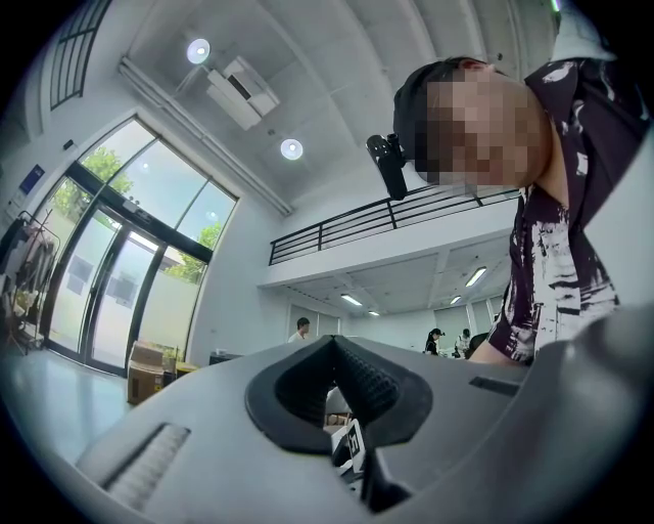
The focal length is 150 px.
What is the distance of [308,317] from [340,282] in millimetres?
1957

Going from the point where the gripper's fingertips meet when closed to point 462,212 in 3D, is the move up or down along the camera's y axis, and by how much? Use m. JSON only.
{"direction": "up", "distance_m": 0.760}

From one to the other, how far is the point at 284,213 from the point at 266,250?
4.322 ft

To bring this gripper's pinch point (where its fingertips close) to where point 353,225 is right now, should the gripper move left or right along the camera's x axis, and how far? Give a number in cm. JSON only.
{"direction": "right", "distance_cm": 48.7}

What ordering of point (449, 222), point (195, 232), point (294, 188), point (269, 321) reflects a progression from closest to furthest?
1. point (449, 222)
2. point (195, 232)
3. point (269, 321)
4. point (294, 188)

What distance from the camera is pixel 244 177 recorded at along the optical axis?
10.914 feet

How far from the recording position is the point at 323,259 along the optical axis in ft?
9.120

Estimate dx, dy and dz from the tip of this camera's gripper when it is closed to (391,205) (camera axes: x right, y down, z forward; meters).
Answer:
(1.203, -1.089, 2.642)

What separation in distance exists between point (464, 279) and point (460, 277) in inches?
10.54

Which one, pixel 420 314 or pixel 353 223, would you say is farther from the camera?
pixel 420 314

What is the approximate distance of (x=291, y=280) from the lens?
304.5 cm

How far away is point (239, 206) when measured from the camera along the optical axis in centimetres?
346.4

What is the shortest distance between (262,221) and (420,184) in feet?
12.952

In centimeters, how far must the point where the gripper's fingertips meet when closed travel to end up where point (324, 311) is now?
569.6

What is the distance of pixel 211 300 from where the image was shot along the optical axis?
247.0cm

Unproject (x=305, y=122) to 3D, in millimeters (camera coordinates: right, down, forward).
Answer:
(-599, -3490, 3155)

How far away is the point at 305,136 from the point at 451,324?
8095 mm

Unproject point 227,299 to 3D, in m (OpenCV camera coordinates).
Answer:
(-2.043, 0.811, 2.750)

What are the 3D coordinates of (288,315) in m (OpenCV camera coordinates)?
(-1.092, 1.548, 4.024)

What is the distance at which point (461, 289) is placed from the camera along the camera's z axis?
149.45 inches

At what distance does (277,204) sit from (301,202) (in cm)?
70.9

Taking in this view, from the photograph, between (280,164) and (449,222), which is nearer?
(449,222)

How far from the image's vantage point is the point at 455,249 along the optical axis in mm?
2228

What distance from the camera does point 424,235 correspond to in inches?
80.39

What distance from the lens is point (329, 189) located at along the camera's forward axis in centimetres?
394.1

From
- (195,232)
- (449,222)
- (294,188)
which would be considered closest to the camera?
(449,222)
